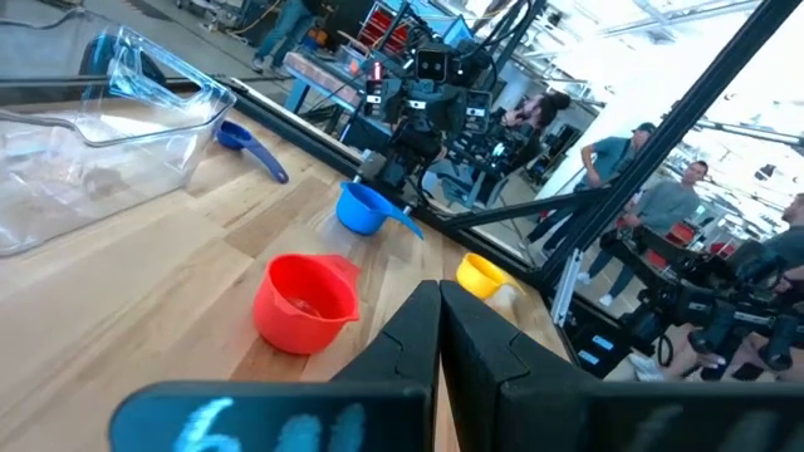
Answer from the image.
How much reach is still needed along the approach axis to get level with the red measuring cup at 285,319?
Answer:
6.3 in
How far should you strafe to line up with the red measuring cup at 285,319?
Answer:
3.8 in to the left
